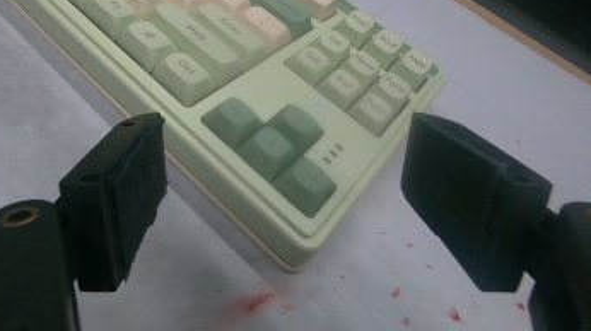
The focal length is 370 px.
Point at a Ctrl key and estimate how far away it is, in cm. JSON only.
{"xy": [181, 75], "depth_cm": 15.2}
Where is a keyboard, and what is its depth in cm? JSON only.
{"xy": [212, 36], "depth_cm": 17.2}
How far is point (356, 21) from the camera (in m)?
0.205
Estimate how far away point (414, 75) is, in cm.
19.4
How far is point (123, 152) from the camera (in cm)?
7.6
